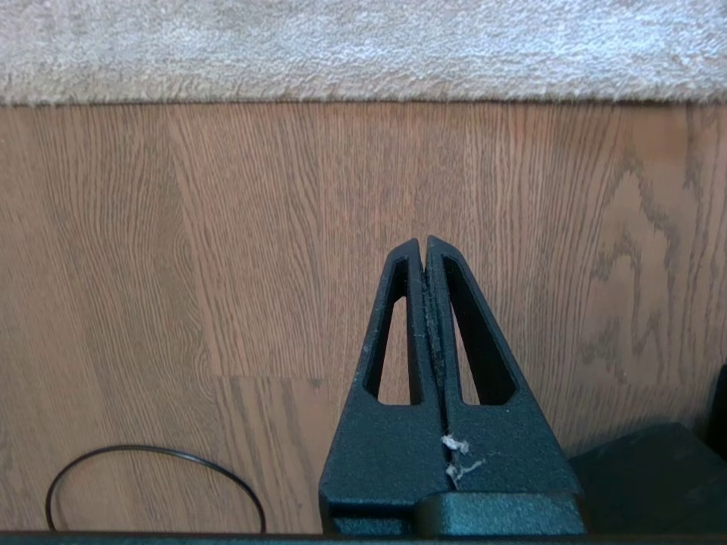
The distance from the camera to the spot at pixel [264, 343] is 51 cm.
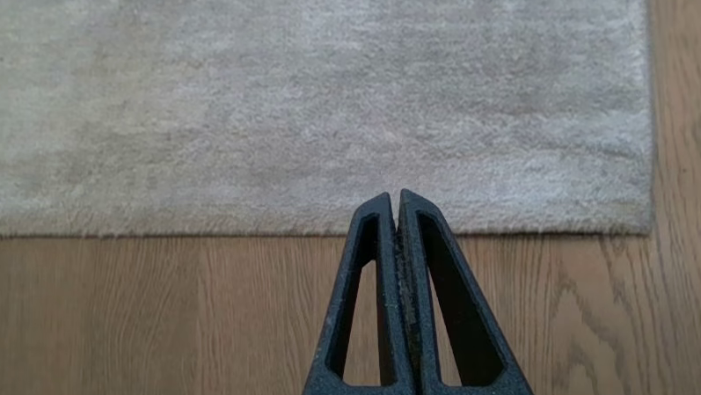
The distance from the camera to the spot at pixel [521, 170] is 62 cm.
